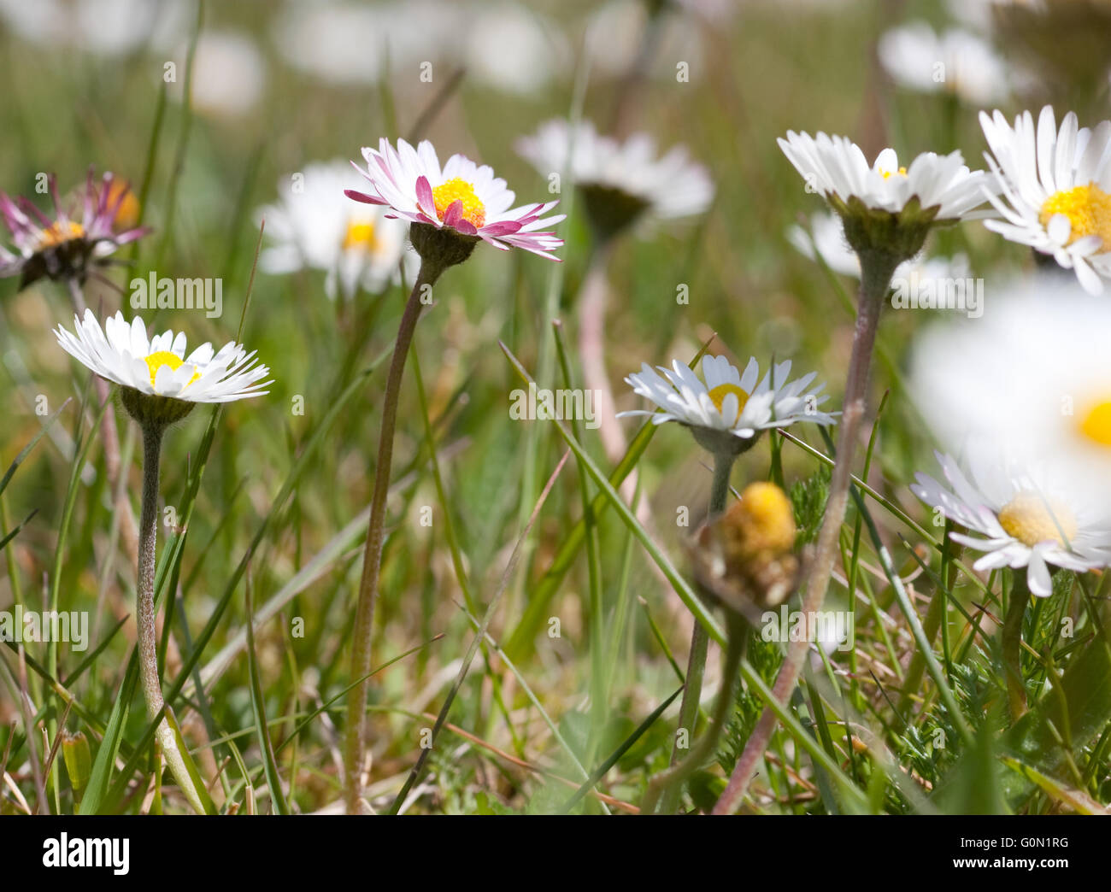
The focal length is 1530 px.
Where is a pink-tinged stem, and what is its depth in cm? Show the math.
Pixel: (829, 525)
Endpoints: (726, 813), (891, 258)
Span in the image = sqrt((891 - 726)**2 + (813 - 258)**2) = 579 px
True span ~ 5.5 cm
Depth = focal length * true span / span in the image = 1530 * 5.5 / 579 = 14.5 cm
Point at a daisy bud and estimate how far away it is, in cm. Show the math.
Pixel: (749, 552)
Endpoints: (733, 611), (767, 484)
Span in the image = sqrt((767 - 733)**2 + (611 - 484)**2) = 131 px
True span ~ 1.2 cm
Depth = focal length * true span / span in the image = 1530 * 1.2 / 131 = 14.0 cm
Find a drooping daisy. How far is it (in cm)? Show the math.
Pixel: (156, 407)
Endpoints: (139, 319), (201, 812)
Span in the image = sqrt((201 - 139)**2 + (812 - 319)**2) = 497 px
True span ~ 5.1 cm
Depth = focal length * true span / span in the image = 1530 * 5.1 / 497 = 15.7 cm
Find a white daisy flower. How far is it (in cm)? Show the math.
Pixel: (729, 398)
Endpoints: (626, 382), (833, 413)
Span in the image = sqrt((833 - 626)**2 + (413 - 382)**2) = 209 px
True span ~ 2.2 cm
Depth = focal length * true span / span in the image = 1530 * 2.2 / 209 = 16.1 cm
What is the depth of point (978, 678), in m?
0.17
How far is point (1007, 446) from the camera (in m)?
0.17
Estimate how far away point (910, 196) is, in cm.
14.6
